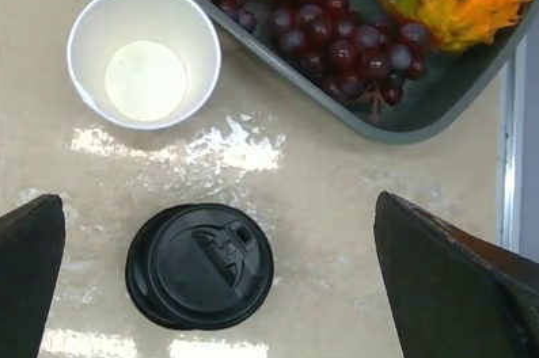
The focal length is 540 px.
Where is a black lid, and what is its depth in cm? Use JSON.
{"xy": [200, 267], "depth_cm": 39.2}
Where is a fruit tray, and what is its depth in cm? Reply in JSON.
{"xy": [435, 102], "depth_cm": 40.3}
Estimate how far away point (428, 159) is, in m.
0.445
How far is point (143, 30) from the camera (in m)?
0.378
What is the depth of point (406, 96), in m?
0.419
